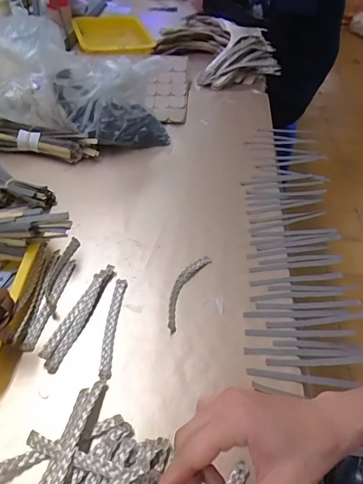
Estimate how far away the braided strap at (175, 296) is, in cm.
51.6
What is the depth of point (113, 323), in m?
0.477
